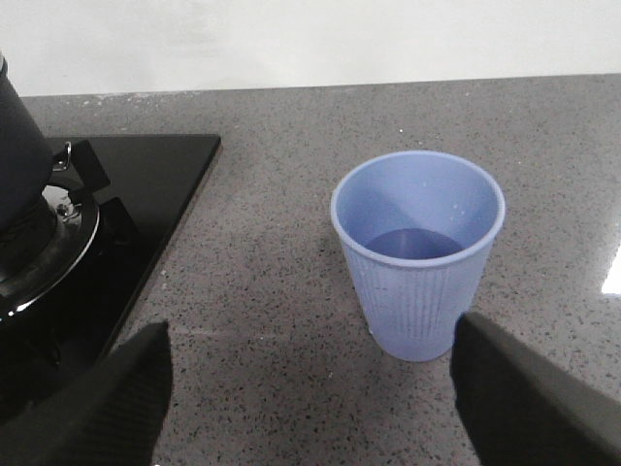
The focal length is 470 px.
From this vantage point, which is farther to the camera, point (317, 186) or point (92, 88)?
point (92, 88)

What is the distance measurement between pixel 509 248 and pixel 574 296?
52 millimetres

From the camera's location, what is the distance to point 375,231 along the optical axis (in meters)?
0.276

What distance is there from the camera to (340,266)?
34.6cm

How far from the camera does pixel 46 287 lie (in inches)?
13.82

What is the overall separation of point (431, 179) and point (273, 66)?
0.327m

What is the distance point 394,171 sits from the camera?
0.863ft

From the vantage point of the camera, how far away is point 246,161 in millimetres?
455

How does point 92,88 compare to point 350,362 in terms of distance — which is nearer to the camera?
point 350,362

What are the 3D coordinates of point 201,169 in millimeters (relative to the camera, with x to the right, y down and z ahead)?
(-105, -50, 441)

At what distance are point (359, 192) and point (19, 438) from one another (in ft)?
0.680

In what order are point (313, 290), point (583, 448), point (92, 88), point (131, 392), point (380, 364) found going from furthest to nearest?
point (92, 88) → point (313, 290) → point (380, 364) → point (131, 392) → point (583, 448)

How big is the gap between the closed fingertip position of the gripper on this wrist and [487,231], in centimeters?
13.3

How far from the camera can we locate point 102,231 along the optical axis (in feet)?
1.306

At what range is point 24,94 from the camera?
0.628 metres

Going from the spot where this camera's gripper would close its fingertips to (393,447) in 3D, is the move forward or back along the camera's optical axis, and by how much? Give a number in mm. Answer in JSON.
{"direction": "forward", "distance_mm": 136}

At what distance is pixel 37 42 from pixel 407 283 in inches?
22.21

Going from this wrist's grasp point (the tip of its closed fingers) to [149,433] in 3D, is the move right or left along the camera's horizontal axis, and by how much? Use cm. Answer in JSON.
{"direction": "left", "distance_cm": 3.5}

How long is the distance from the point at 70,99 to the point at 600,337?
0.601 m

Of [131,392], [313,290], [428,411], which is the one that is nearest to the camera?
[131,392]

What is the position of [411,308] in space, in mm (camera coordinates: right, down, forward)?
(48, 42, 232)

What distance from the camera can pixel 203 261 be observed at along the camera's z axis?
0.369m

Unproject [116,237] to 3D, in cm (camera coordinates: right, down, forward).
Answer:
(-16.1, 1.2, 39.0)

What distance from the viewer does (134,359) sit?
9.3 cm

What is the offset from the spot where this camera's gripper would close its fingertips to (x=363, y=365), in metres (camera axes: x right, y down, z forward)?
(0.029, 0.054, 0.171)

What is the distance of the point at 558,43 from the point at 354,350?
36.3 centimetres

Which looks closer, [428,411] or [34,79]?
[428,411]
